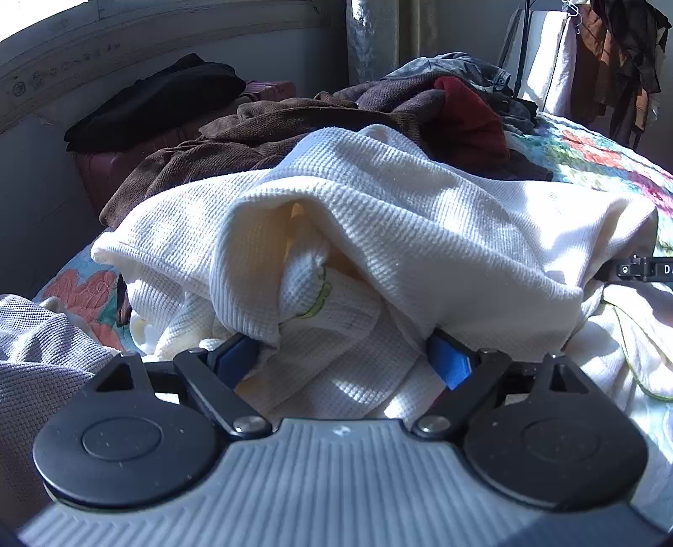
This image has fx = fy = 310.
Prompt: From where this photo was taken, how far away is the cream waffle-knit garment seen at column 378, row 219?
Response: 10.9 centimetres

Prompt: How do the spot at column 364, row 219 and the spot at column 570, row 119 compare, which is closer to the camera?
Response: The spot at column 364, row 219

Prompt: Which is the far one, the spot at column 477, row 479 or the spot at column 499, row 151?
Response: The spot at column 499, row 151

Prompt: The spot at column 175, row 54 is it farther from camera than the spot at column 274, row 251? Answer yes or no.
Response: Yes

